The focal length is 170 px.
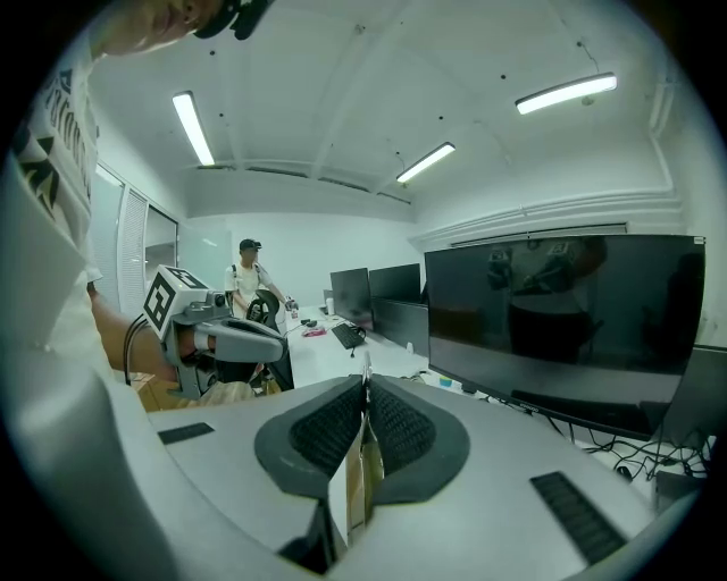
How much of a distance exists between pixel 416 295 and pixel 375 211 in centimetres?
354.1

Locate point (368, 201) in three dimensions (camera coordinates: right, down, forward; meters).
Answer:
(0.038, -2.177, 3.894)

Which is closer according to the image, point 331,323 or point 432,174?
point 331,323

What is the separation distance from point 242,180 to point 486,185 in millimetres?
4709

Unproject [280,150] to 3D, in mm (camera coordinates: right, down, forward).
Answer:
(-1578, -2546, 2386)

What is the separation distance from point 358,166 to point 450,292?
3868 millimetres

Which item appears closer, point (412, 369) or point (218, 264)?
point (412, 369)

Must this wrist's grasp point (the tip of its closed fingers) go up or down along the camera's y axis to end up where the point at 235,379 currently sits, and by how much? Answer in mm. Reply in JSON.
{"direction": "down", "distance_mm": 72}

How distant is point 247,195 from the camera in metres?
2.62

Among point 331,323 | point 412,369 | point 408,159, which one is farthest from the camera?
point 408,159

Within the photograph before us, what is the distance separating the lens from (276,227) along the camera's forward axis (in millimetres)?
2892

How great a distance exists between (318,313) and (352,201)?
2.88 m

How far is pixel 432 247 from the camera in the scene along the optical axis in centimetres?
433.3

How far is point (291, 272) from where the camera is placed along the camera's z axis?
9.867 ft

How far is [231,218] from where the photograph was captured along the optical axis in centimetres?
248.9

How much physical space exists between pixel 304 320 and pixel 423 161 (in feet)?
9.09

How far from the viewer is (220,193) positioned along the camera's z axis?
236.7cm

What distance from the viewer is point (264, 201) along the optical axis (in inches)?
109.40

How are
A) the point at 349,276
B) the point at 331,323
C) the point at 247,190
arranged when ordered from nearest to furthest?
the point at 349,276, the point at 331,323, the point at 247,190

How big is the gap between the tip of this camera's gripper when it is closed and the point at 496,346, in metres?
0.38

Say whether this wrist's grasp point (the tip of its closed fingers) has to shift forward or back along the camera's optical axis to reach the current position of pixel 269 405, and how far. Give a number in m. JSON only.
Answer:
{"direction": "back", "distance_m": 0.048}

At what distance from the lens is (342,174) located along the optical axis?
3362 mm

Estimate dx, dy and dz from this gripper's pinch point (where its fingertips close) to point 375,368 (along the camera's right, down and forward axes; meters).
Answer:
(0.045, 0.302, 0.631)

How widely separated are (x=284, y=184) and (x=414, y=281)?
348.8 centimetres

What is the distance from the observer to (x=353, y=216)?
367.2 centimetres

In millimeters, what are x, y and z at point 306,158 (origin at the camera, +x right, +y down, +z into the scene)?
(-1181, -2566, 2726)
